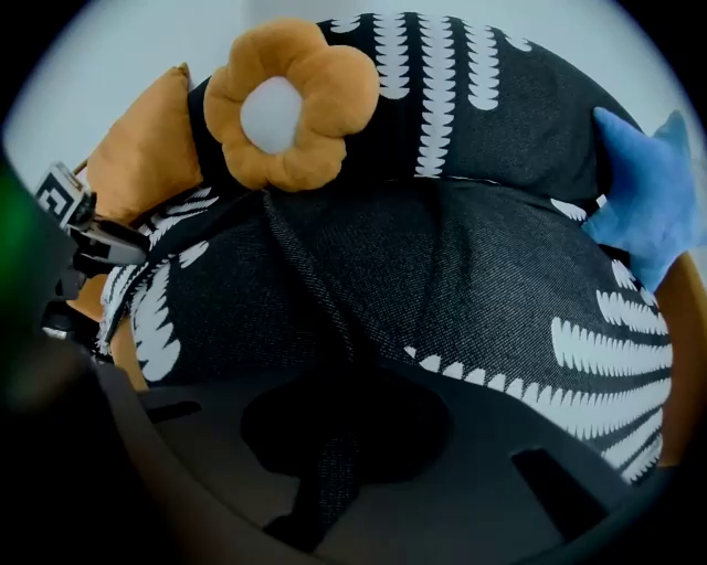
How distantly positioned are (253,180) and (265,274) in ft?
0.758

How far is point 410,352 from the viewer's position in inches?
4.12

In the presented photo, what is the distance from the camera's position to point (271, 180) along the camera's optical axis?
25.0 cm

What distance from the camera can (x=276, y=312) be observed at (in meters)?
0.120

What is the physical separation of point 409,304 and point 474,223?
0.124m

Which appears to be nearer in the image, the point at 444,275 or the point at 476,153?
the point at 444,275

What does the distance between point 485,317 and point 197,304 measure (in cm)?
24.2

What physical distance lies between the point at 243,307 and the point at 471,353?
176 mm

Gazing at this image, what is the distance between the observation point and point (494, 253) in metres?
0.129

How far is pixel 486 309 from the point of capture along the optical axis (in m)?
0.108

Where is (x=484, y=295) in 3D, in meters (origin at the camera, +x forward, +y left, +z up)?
(0.113, -0.107, -0.016)

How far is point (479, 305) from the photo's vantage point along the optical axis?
0.363 feet

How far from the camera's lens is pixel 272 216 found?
0.166m

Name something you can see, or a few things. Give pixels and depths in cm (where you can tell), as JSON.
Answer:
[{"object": "blanket", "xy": [464, 254], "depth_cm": 13.5}, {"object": "blue star cushion", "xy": [646, 210]}]

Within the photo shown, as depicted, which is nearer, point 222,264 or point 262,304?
point 262,304

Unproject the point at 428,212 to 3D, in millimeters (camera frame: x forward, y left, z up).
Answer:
(180, -90, 75)

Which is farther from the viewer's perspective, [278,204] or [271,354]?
[278,204]

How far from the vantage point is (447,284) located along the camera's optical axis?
12.5cm
